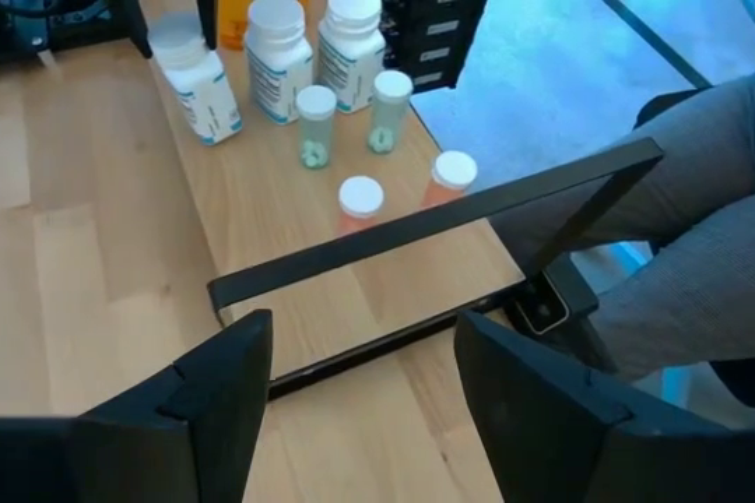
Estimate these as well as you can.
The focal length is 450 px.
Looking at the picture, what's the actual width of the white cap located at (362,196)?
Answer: 1.0 in
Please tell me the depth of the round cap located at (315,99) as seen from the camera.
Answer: 11.9 in
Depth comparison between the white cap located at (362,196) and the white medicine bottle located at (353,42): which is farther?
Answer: the white medicine bottle
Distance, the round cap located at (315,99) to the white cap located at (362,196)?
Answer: 3.3 in
